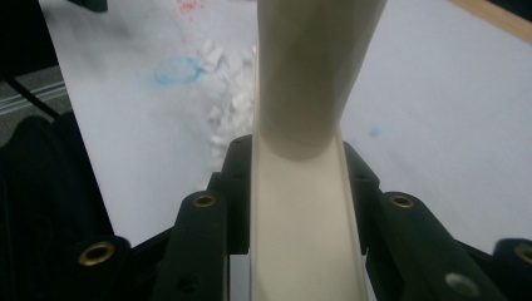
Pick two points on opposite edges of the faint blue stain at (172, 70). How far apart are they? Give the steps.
Real size ≈ 4.8 cm
Opposite edges: (154, 70), (200, 70)
Apparent size = 200 − 154 = 46 px
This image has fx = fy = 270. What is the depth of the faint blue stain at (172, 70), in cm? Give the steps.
Depth = focal length × real size ÷ apparent size = 270 × 4.8 ÷ 46 = 28.2 cm
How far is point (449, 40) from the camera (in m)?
0.337
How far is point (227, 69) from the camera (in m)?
0.293
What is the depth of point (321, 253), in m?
0.067
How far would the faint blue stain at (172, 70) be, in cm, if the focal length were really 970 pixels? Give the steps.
Depth = focal length × real size ÷ apparent size = 970 × 4.8 ÷ 46 = 101.2 cm
